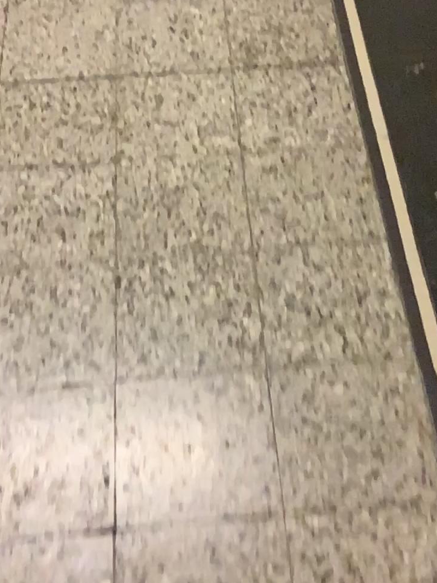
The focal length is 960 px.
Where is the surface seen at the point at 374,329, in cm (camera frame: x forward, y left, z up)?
(132, -21, -5)

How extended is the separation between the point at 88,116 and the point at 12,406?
54cm

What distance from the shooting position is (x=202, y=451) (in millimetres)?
1222

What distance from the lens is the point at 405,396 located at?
1.26m

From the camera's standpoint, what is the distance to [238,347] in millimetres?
1309

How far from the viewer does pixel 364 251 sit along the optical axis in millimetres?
1400

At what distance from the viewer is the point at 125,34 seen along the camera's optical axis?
1702mm

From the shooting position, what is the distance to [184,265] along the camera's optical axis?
1.40 metres

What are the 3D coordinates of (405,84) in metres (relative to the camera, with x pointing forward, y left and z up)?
(1.61, -0.32, 0.35)

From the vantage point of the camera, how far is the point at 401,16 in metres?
1.72

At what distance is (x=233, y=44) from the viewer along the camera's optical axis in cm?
168

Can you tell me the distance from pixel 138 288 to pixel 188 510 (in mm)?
338

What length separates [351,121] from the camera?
156 centimetres

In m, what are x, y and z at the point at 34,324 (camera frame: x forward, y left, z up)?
(1.34, 0.25, -0.04)
